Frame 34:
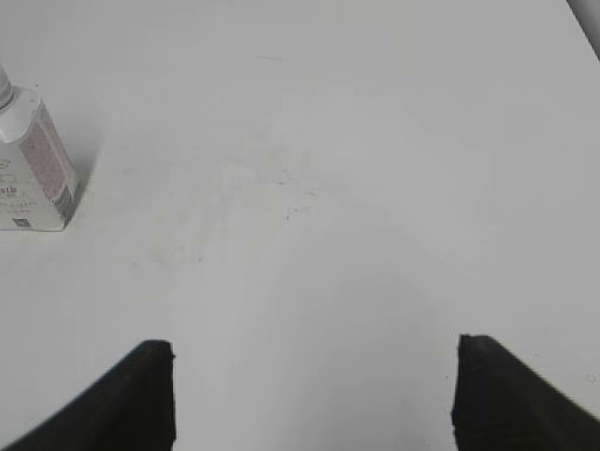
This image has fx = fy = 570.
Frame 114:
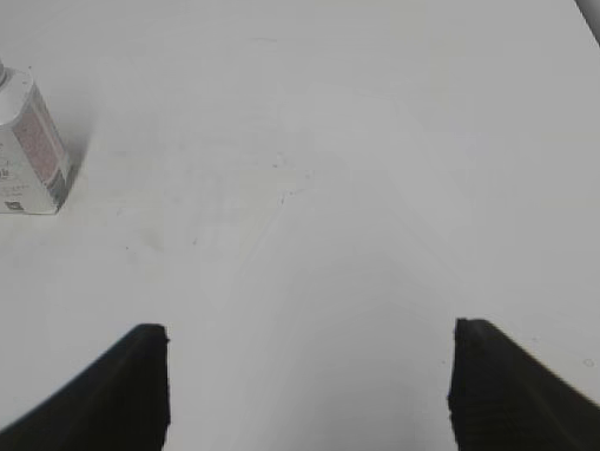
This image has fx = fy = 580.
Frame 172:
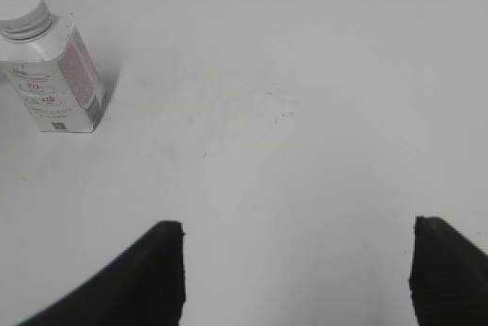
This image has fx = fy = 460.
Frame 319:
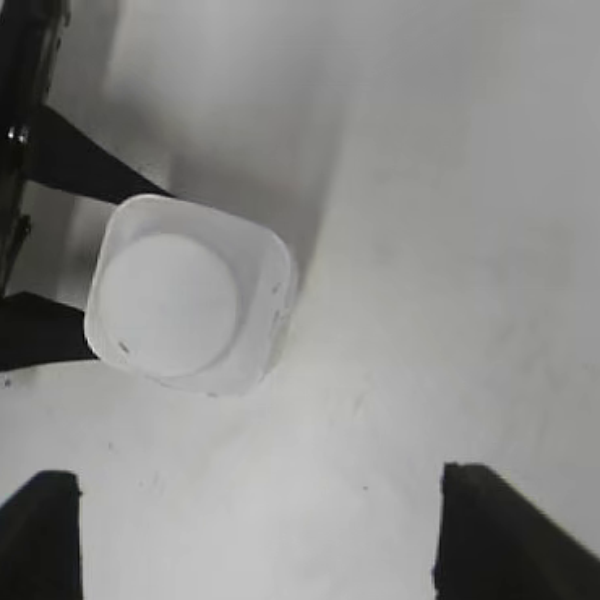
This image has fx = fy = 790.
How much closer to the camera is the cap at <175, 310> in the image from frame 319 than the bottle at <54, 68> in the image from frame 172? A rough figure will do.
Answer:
17 cm.
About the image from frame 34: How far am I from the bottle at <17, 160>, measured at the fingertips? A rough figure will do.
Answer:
35 cm.
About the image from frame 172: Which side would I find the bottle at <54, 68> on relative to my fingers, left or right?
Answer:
Left.
